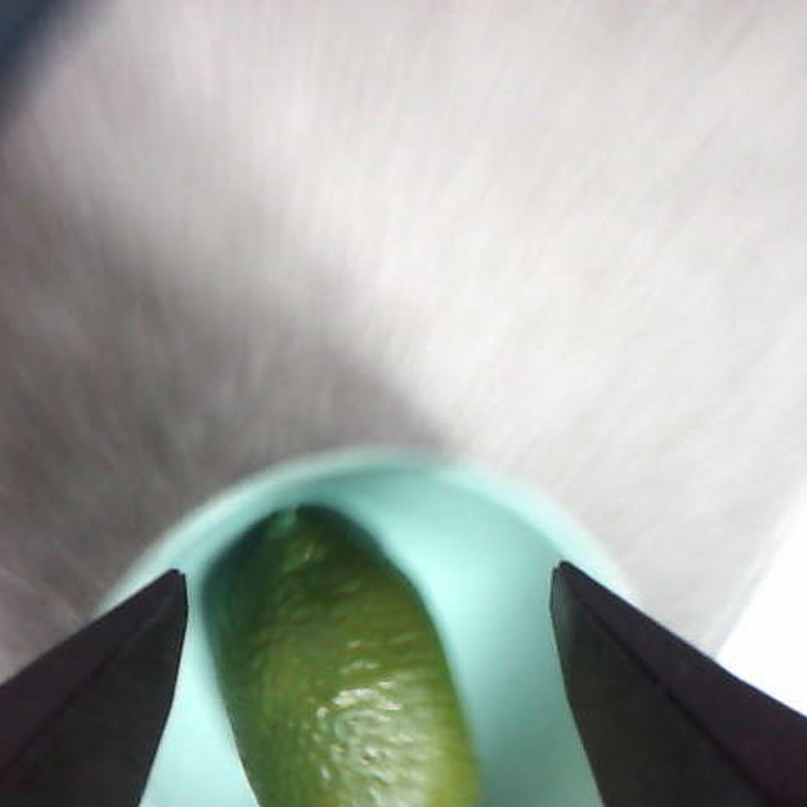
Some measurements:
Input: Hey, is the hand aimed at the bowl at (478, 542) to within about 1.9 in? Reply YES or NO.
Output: YES
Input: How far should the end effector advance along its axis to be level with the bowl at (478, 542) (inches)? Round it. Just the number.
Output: 2
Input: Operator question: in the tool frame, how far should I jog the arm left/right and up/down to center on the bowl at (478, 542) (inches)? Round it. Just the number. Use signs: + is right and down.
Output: (1, 1)
